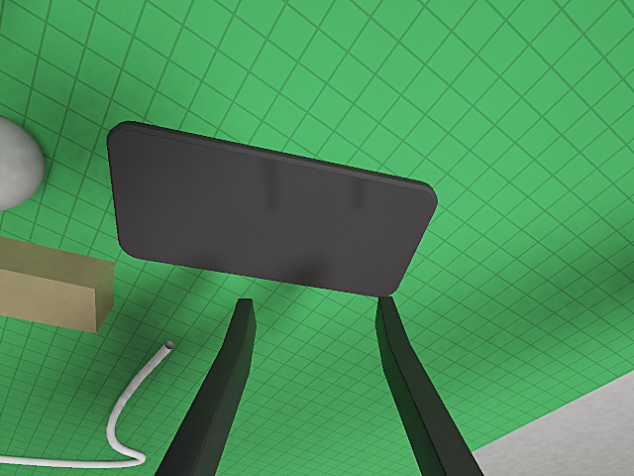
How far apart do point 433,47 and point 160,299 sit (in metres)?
0.193

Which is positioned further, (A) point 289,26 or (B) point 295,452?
(B) point 295,452

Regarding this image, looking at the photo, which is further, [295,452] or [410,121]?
[295,452]

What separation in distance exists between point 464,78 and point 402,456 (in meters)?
0.328

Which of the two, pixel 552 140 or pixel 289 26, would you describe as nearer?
pixel 289 26

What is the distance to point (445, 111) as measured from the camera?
0.498 ft

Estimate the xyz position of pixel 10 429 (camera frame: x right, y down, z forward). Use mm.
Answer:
(-259, 162, 302)

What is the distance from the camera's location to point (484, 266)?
20.1 centimetres

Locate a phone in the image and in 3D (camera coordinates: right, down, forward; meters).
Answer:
[263,211], at (-0.026, -0.012, 0.170)

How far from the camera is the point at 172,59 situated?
0.140m

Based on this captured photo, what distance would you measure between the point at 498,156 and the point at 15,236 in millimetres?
245

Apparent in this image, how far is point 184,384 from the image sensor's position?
26.5 centimetres

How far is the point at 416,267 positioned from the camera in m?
0.201

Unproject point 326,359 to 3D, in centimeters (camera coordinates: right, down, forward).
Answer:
(0.7, 8.4, 24.9)

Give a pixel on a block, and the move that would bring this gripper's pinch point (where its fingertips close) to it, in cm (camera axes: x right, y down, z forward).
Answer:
(54,286), offset (-13.1, -0.5, 3.6)

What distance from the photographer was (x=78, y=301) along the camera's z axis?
185 mm

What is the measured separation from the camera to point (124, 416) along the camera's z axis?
0.951ft

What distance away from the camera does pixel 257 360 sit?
249 millimetres

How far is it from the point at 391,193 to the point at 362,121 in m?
0.035
